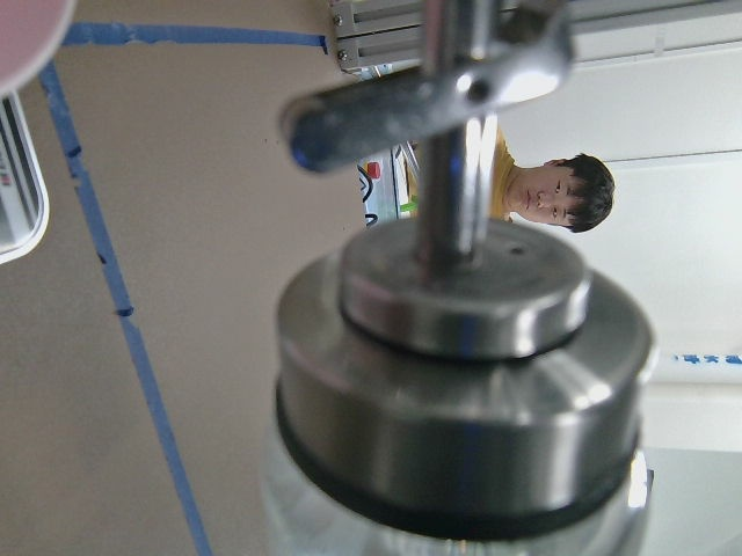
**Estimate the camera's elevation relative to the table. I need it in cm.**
19.2

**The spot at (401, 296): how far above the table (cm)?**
14.9

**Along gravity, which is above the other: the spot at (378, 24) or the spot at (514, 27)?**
spot at (514, 27)

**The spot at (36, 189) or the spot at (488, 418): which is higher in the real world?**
spot at (488, 418)

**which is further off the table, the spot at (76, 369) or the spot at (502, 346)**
spot at (502, 346)

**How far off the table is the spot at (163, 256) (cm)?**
0.0

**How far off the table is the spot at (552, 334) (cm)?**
19.8

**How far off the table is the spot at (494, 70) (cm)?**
18.3

